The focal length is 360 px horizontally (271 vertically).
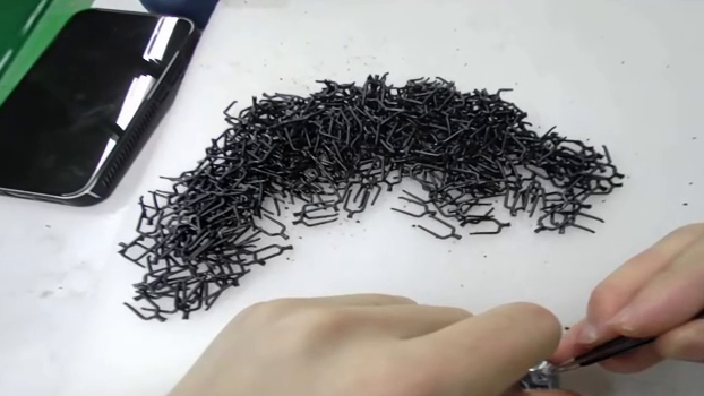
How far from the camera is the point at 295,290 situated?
5.51 inches

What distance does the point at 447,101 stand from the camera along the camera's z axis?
7.39 inches

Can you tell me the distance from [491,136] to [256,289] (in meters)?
0.136

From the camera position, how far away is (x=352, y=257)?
14.9cm

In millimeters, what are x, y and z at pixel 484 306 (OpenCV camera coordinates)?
(51, 54, 128)

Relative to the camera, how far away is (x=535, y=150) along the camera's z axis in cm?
17.3

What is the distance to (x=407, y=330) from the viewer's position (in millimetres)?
72

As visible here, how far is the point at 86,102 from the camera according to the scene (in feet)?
0.789

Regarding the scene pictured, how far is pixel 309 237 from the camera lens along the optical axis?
157 mm

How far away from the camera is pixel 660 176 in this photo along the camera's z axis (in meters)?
0.161

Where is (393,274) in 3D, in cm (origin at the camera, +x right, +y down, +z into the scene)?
(1.6, 4.0, 14.1)

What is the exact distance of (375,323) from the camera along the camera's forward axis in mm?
74

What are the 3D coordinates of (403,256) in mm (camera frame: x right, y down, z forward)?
(21, 31, 146)
